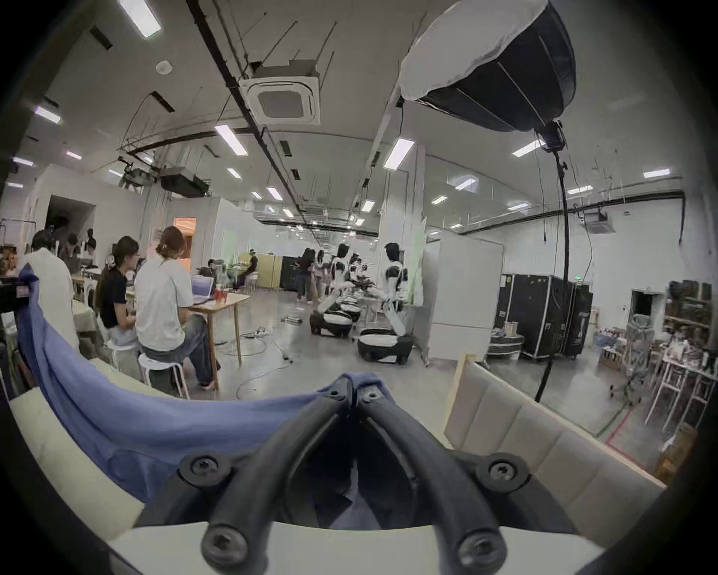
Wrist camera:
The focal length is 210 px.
When you look at this picture and think about how far things are from the camera, which would you say is nearer, point (195, 159) or point (332, 294)? -> point (332, 294)
closer one? point (193, 332) / point (194, 279) -> point (193, 332)
Looking at this photo, what's the depth of point (186, 310) in m? -> 1.02 m
Point (196, 188) closer than point (397, 294)? Return a boolean. -> false
how far is it point (332, 294) to point (193, 332)
Report lengths in m. -> 2.43 m
